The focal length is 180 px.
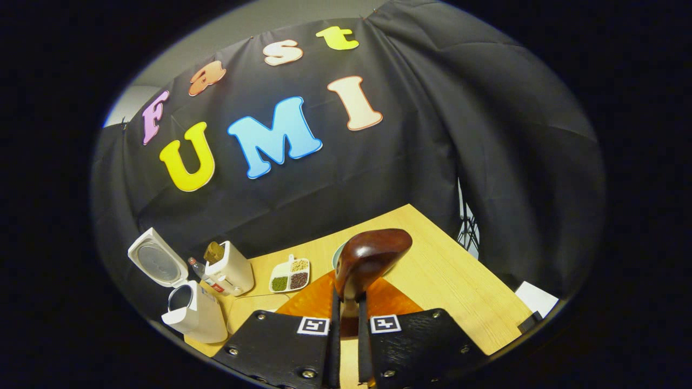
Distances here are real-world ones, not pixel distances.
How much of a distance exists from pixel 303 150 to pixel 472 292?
0.769m

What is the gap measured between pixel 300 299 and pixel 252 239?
30.65 inches

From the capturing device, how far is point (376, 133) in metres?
0.676

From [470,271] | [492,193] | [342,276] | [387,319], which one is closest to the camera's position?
[387,319]

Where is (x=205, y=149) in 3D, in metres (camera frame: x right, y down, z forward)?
(-0.616, -0.240, 0.534)

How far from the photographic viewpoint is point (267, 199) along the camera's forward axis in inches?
27.33

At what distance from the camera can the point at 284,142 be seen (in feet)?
2.098

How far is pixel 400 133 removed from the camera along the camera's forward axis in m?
0.671

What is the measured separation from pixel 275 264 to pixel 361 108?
0.805 meters

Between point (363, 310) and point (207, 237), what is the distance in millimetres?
924

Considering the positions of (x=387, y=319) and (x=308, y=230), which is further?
(x=308, y=230)

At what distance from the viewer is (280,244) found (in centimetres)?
76.8

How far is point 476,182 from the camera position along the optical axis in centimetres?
56.4

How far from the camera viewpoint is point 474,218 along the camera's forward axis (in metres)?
0.666

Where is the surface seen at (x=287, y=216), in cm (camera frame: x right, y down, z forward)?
(-26.6, 8.9, 73.5)

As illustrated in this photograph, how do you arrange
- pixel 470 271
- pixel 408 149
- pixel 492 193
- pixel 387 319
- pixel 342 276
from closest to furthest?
pixel 387 319 → pixel 342 276 → pixel 470 271 → pixel 492 193 → pixel 408 149

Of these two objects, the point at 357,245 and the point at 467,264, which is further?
the point at 467,264

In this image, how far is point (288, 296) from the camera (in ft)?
1.417

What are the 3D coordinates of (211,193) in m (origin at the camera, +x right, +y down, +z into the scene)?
(-0.610, -0.025, 0.606)

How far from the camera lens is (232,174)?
618 millimetres

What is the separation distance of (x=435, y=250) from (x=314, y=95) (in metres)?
0.775

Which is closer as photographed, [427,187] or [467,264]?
[467,264]

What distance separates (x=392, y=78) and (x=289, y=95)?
0.471 m
